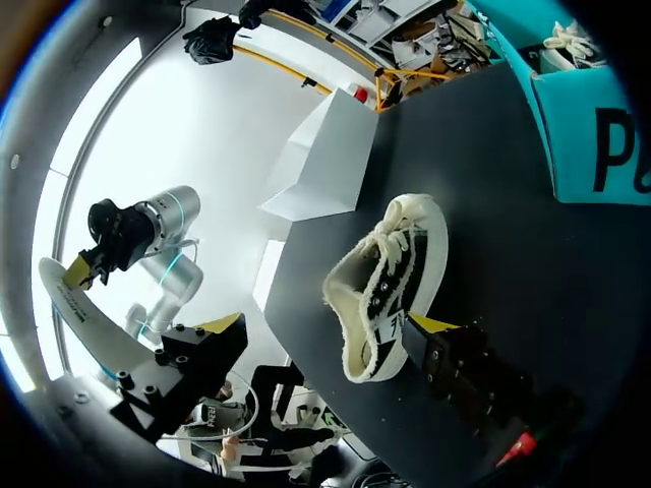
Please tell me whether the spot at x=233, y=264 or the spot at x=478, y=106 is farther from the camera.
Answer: spot at x=233, y=264
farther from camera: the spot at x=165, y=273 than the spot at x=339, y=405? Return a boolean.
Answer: True
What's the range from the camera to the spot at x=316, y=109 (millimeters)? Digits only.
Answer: 524
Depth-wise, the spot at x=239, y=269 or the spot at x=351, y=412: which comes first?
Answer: spot at x=351, y=412
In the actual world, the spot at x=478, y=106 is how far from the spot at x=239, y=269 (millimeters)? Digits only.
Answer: 1618
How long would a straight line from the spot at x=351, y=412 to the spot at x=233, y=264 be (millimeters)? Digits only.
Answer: 1424
